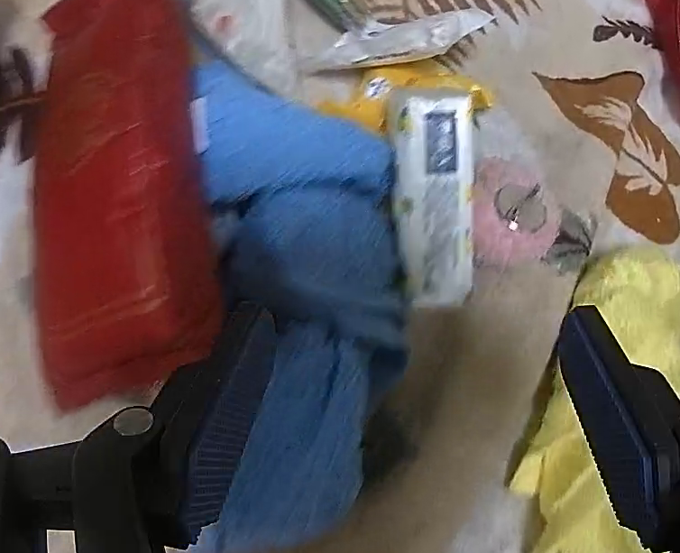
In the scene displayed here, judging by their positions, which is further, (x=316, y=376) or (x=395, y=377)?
(x=395, y=377)

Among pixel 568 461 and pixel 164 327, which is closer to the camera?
pixel 164 327

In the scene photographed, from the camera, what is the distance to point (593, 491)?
0.591ft

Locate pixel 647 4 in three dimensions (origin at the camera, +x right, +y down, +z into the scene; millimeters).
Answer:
(253, -220, 367)

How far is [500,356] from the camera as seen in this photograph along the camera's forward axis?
0.222 m

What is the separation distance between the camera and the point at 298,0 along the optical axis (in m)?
0.267

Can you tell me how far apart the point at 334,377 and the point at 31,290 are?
0.365ft

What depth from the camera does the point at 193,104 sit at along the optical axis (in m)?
0.175

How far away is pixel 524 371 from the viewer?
0.220 metres

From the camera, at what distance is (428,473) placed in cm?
19.5

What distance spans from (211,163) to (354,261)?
0.055 m

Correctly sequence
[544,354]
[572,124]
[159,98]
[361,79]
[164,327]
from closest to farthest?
1. [164,327]
2. [159,98]
3. [544,354]
4. [361,79]
5. [572,124]

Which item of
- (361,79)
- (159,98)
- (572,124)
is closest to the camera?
(159,98)

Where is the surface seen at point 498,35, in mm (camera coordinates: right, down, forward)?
(98, -149, 314)

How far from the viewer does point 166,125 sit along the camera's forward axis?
16.0 cm

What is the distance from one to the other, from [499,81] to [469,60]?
2.1 cm

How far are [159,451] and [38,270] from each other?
116mm

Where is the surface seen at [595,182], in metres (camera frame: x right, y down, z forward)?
(0.136, -0.047, 0.271)

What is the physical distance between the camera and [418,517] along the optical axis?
18.4 centimetres

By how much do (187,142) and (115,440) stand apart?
10.9 centimetres

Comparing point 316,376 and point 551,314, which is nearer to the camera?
point 316,376

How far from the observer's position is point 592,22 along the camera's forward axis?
1.162ft

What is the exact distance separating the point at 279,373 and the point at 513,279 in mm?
121
